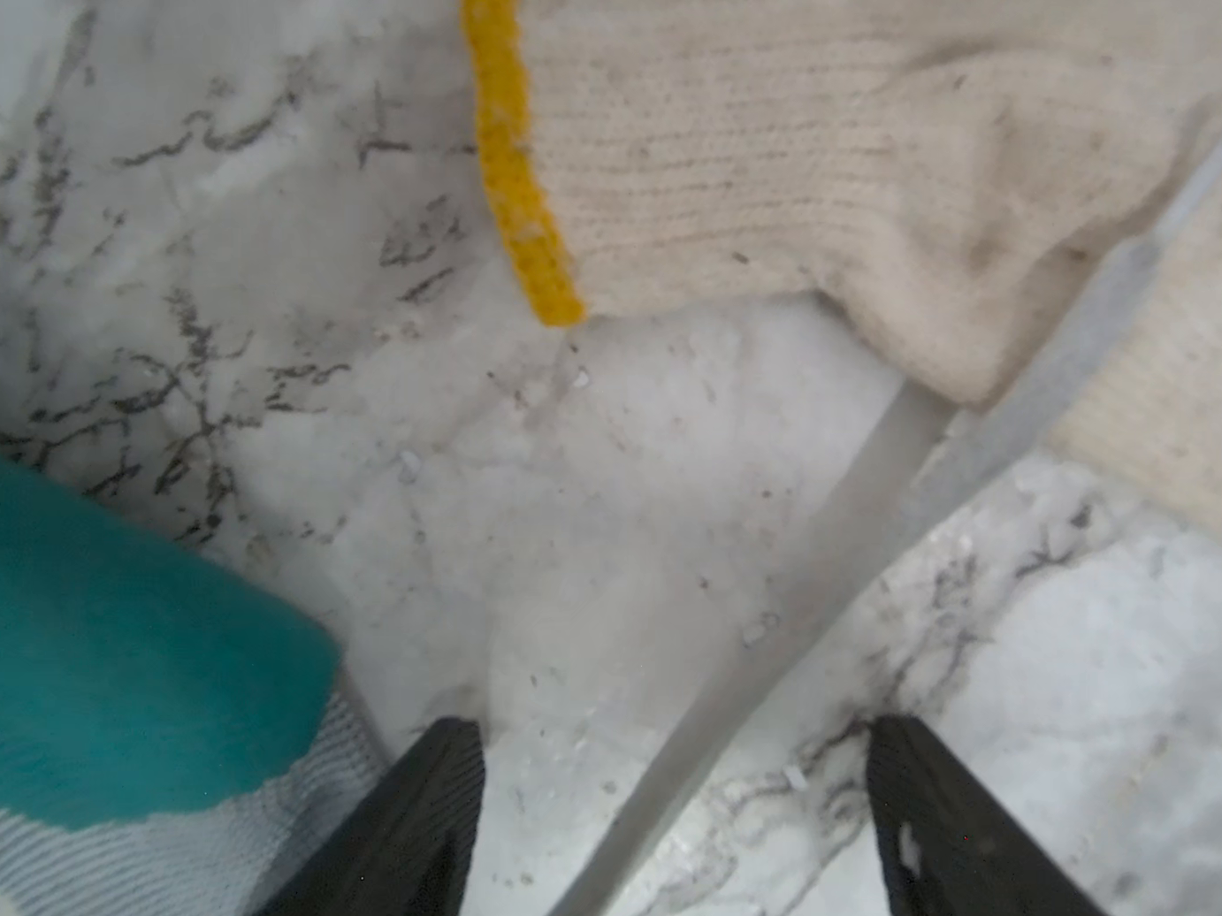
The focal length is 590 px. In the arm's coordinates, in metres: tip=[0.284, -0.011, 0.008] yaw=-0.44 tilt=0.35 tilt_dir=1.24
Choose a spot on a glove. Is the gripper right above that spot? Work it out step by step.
Glove: at (16, 629)
Going straight down, the gripper lands at: (663, 744)
Error right in the image ≈ -0.081 m
Error up in the image ≈ 0.028 m
Image right, in the arm's axes = (cos(yaw), sin(yaw)) = (cos(-0.44), sin(-0.44)) = (0.905, -0.426)
Image up, in the arm's axes = (-sin(yaw), cos(yaw)) = (0.426, 0.905)
Move = error right * image right + error up * image up = -0.081 * (0.905, -0.426) + 0.028 * (0.426, 0.905) = (-0.061, 0.060) m
Target = tip + move = (0.284, -0.011) + (-0.061, 0.060) = (0.223, 0.049) m
Length of the move = sqrt((-0.061)^2 + 0.060^2) = 0.086 m
Lined up (within 0.02 m)? 0.086 >= 0.02, so no
